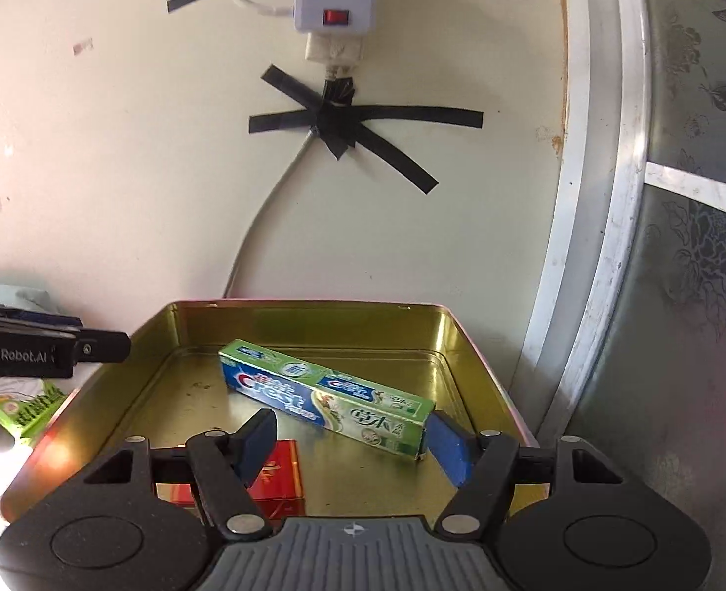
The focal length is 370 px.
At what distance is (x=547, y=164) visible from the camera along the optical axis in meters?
0.345

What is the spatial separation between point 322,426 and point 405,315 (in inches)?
5.50

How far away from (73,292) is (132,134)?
21.4 centimetres

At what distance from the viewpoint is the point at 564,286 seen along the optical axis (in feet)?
1.148

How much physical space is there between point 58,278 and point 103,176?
155 millimetres

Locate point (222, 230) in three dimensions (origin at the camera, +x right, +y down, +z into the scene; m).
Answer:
(-0.144, -0.068, 0.355)

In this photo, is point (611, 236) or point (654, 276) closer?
point (654, 276)

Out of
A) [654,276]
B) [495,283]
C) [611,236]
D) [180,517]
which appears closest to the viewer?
[180,517]

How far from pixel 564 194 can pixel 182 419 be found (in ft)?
1.410

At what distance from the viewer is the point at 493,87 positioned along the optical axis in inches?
12.44

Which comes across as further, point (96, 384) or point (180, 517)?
point (96, 384)

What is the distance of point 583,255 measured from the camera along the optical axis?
0.335 meters

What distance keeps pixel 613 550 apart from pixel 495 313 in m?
0.383

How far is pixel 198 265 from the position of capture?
1.197 ft

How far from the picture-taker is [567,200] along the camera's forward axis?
0.337m

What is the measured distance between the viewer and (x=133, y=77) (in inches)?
11.32

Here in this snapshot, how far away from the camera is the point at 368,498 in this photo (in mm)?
217

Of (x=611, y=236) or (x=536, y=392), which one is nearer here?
(x=611, y=236)

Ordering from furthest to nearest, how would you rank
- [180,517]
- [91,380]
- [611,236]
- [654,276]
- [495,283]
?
[495,283] → [611,236] → [654,276] → [91,380] → [180,517]

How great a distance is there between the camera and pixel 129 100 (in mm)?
296

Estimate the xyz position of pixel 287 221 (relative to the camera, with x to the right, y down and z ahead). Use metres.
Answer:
(-0.075, -0.074, 0.356)

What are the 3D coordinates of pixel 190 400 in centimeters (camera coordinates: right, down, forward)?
(-15.5, 9.2, 29.5)

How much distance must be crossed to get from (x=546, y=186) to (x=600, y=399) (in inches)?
9.43
